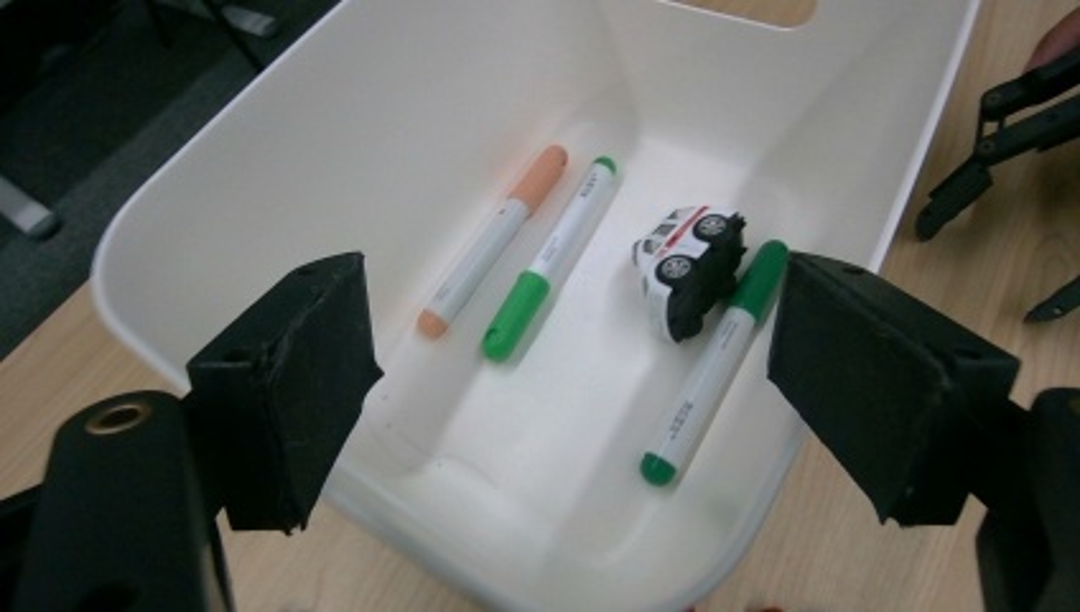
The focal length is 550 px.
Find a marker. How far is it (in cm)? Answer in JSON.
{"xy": [689, 419], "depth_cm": 23.8}
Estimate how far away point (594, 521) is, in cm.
23.6
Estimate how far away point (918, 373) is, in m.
0.071
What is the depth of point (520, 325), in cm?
27.0
